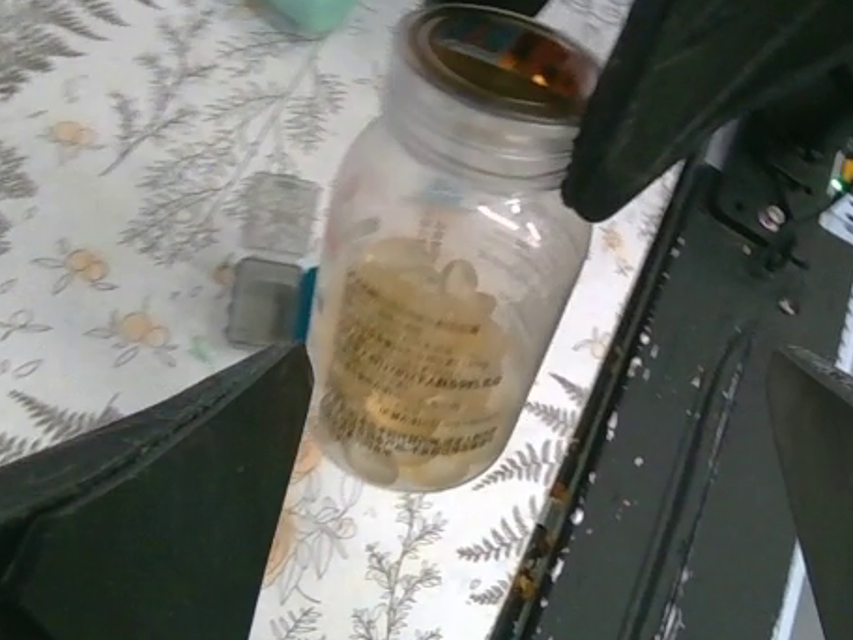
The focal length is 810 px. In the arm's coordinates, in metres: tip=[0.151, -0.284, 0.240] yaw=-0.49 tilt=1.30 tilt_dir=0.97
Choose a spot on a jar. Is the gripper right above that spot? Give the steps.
Jar: pixel (457, 240)
Going straight down, the gripper lands at: (523, 371)
Error right in the image ≈ -0.021 m
Error up in the image ≈ 0.015 m
Image right, in the arm's axes = (cos(yaw), sin(yaw)) = (cos(-0.49), sin(-0.49)) = (0.882, -0.471)
Image up, in the arm's axes = (-sin(yaw), cos(yaw)) = (0.471, 0.882)
Move = error right × image right + error up × image up = -0.021 × (0.882, -0.471) + 0.015 × (0.471, 0.882) = (-0.011, 0.023) m
Target = tip + move = (0.151, -0.284) + (-0.011, 0.023) = (0.140, -0.261) m
Distance to move = √((-0.011)² + 0.023²) = 0.025 m
Lined up (within 0.02 m)? 0.025 ≥ 0.02, so no
